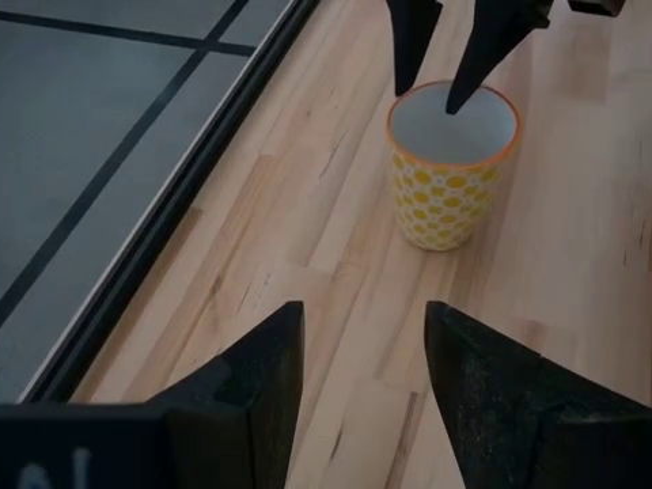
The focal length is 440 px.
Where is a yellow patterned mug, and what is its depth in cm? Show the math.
Location: (451, 148)
Edge pixels: (390, 166), (499, 166)
Apparent size = 499 - 390 = 109 px
Actual size ≈ 7.0 cm
Depth = focal length · actual size / apparent size = 440 · 7.0 / 109 = 28.3 cm
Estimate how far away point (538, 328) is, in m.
0.316
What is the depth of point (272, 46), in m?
0.507
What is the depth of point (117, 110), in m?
1.829
